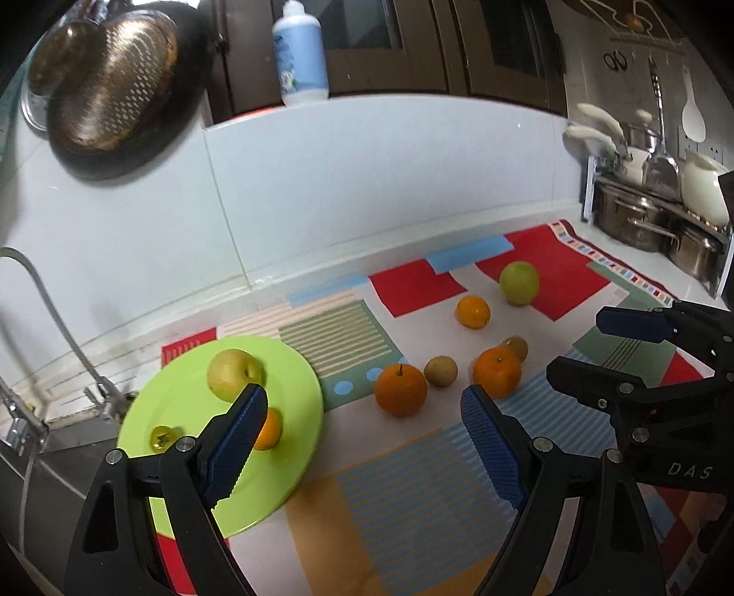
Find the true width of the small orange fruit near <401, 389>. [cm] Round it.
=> ~4 cm
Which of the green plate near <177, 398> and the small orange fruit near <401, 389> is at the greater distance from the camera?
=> the green plate
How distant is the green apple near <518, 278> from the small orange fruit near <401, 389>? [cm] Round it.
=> ~19 cm
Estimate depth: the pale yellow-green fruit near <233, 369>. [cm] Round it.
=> ~22 cm
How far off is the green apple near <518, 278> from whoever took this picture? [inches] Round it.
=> ~11 in
